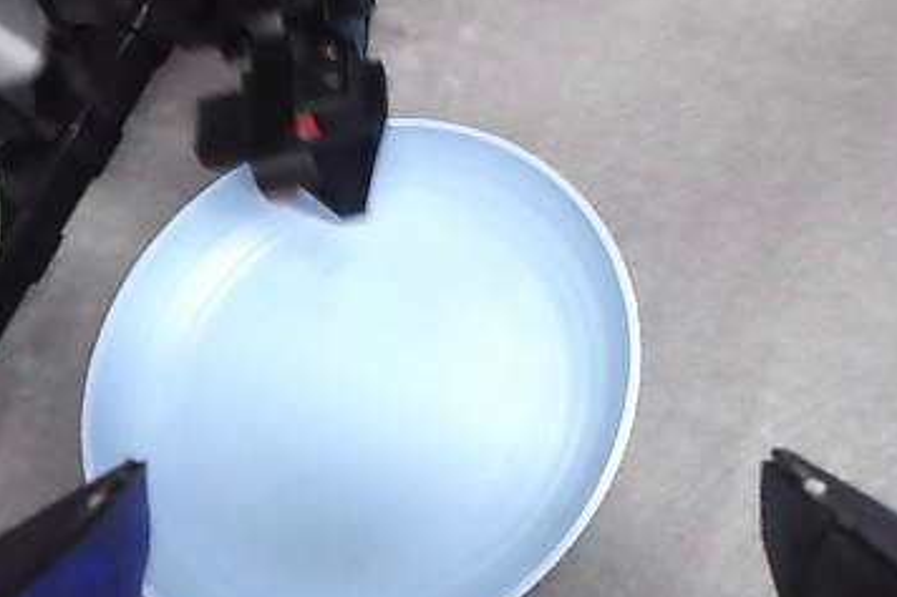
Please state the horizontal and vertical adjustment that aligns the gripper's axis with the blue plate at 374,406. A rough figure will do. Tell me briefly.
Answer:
You'd move 3 centimeters to the left and 12 centimeters down.
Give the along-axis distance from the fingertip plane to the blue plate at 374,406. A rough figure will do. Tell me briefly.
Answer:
25 centimeters or so.
